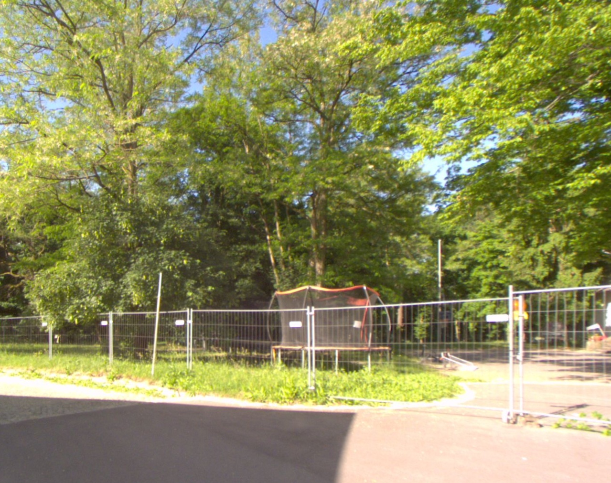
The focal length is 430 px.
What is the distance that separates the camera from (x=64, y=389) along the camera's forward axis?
9.99 metres

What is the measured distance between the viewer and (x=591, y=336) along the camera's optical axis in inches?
1318

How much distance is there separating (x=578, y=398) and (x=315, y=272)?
49.1ft

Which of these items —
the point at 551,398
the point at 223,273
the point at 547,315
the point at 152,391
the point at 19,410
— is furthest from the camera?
the point at 547,315

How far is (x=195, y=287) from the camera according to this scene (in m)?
13.0

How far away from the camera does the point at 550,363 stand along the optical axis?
79.5 feet

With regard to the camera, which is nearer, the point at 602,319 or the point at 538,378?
the point at 538,378

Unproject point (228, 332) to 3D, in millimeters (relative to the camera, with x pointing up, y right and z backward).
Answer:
(-3113, -2772, -14784)

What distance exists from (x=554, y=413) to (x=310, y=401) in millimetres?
4663

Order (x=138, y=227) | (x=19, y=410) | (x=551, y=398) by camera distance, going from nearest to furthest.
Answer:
(x=19, y=410), (x=551, y=398), (x=138, y=227)

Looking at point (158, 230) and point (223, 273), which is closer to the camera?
point (158, 230)

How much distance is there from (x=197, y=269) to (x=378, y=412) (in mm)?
8509

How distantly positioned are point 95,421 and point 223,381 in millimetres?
3595

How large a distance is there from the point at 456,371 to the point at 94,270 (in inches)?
606

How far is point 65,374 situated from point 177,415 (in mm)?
7293

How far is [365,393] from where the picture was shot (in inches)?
383

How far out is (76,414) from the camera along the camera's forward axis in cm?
691

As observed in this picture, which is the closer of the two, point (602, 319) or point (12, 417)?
point (12, 417)

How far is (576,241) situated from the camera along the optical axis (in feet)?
53.7

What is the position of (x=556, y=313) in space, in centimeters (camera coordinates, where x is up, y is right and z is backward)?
(-575, 1771, -3756)

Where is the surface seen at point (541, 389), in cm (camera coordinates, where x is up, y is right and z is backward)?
(-407, 609, -1311)

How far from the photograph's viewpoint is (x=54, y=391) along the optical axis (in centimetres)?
952

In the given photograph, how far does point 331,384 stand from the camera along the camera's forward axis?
37.5 feet
